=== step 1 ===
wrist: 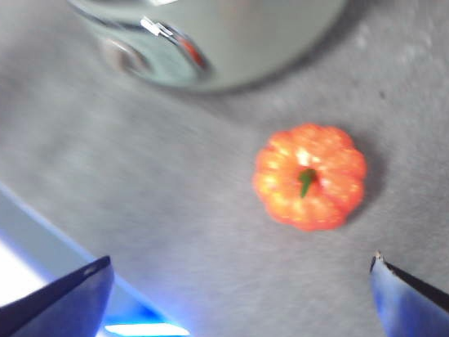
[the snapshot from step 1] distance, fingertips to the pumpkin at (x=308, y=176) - 13.3 cm
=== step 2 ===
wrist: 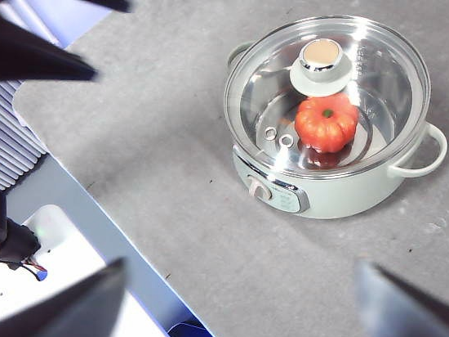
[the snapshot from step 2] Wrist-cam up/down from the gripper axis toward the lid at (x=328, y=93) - up
